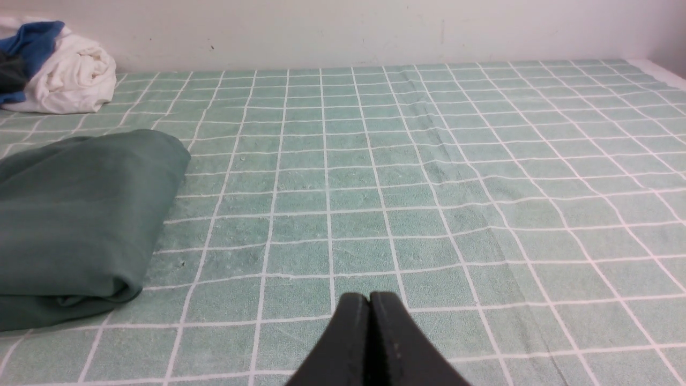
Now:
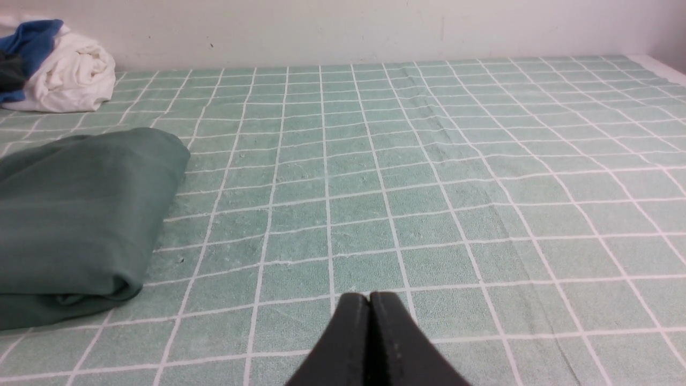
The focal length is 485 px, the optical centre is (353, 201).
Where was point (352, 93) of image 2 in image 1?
[353, 97]
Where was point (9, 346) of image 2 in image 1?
[9, 348]
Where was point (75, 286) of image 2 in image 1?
[76, 289]
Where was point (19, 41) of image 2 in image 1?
[20, 42]
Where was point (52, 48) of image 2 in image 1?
[53, 50]
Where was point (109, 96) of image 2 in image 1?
[110, 98]
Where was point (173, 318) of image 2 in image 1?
[175, 327]
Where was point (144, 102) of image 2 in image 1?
[145, 104]
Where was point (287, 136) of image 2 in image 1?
[287, 141]
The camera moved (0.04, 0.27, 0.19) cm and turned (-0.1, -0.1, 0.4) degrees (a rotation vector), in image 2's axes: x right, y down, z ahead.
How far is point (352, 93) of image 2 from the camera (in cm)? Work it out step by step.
In image 1: (353, 97)
Lens distortion: small
Corrected for the turn = (353, 97) rotated by (0.1, 0.1, -0.4) degrees = (353, 96)
Parallax in y = 96 - 93 = 3 px, too small to triangulate
Estimated depth: about 64.4 cm
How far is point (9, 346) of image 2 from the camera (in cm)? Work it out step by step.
In image 1: (9, 348)
Lens distortion: small
Corrected for the turn = (9, 348) rotated by (0.1, 0.1, -0.4) degrees = (11, 349)
Parallax in y = 349 - 346 = 3 px, too small to triangulate
Estimated depth: about 29.4 cm
